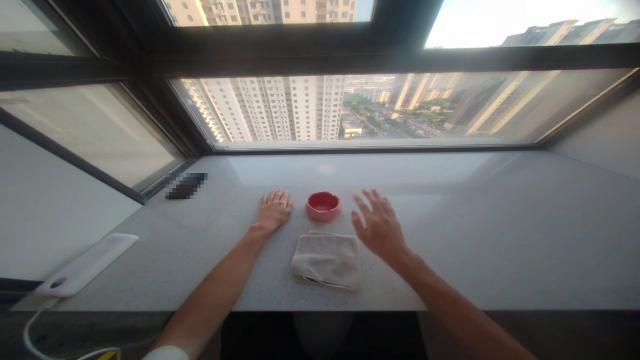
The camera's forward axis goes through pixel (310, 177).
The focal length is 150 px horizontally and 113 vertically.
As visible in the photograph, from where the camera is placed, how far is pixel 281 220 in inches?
16.77

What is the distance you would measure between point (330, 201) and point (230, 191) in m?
0.38

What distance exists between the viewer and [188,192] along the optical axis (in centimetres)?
56.5

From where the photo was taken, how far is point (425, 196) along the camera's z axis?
3.391 ft

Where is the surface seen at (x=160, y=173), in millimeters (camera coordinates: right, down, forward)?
(-642, -24, 663)

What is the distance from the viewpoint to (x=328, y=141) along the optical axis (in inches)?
32.28

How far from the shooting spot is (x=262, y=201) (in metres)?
0.52

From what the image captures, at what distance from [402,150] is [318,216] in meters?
0.68

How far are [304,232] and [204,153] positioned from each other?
74.6 cm

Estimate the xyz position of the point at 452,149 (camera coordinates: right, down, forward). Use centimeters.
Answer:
(76.3, -20.0, 82.6)

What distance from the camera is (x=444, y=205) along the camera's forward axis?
1150mm

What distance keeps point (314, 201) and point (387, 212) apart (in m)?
0.21

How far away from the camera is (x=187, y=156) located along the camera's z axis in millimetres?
776

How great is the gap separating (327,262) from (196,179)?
2.265 ft

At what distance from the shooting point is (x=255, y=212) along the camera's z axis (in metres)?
0.49

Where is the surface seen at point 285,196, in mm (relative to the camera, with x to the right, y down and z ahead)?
(-79, 83, 512)

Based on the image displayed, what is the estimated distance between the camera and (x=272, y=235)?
1.356ft
